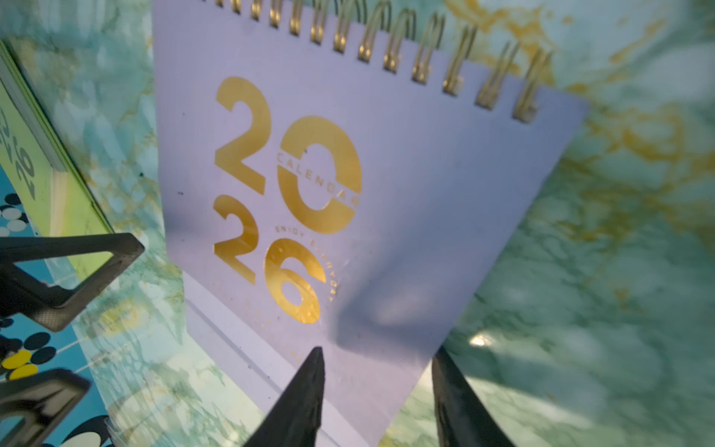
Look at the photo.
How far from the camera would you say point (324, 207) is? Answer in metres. 0.09 metres from the camera.
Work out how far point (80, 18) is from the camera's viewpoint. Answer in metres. The depth is 0.15 metres.
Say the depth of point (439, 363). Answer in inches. Its depth is about 3 inches.
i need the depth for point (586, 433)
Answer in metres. Its depth is about 0.08 metres.
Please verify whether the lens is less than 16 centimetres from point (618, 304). Yes.
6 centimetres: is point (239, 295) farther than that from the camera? Yes.
